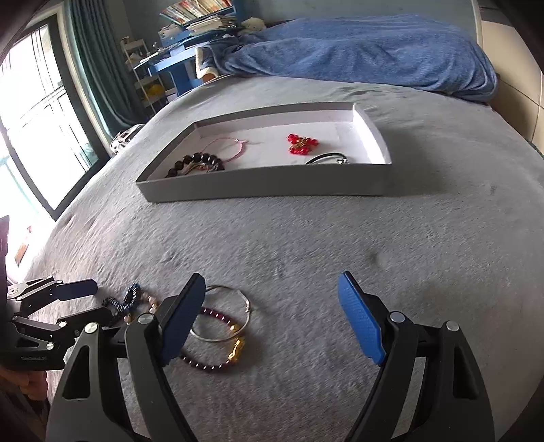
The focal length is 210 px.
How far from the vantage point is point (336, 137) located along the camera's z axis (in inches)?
10.64

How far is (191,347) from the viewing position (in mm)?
122

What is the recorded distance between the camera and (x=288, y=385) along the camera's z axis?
97mm

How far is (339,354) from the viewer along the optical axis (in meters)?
0.10

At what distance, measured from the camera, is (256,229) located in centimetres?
18.6

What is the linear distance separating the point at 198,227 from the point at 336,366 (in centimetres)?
17.1

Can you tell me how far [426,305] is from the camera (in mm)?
108

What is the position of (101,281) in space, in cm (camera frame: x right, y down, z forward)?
(-19.1, 6.6, 17.6)

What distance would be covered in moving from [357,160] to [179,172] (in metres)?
0.24

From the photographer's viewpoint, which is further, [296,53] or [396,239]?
[296,53]

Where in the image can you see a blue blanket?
(357, 51)

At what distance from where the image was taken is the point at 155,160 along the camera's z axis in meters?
0.26

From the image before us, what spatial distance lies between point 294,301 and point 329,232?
6.6cm

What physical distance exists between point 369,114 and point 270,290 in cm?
37.5

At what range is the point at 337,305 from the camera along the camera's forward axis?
128mm

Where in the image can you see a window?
[31, 119]

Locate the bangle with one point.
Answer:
[247, 303]

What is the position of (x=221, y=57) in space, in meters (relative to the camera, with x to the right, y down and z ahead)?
(-0.228, -0.788, 0.751)

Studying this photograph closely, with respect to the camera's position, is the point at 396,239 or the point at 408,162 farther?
the point at 408,162

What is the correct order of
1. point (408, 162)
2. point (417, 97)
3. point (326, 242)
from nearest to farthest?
point (326, 242), point (408, 162), point (417, 97)
